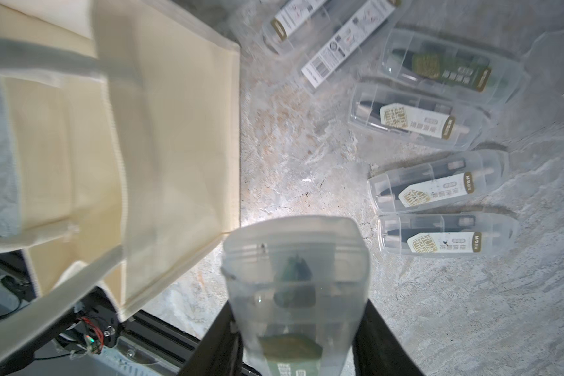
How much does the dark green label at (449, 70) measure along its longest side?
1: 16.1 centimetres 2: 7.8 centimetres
2

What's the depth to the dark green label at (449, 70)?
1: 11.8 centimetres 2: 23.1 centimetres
2

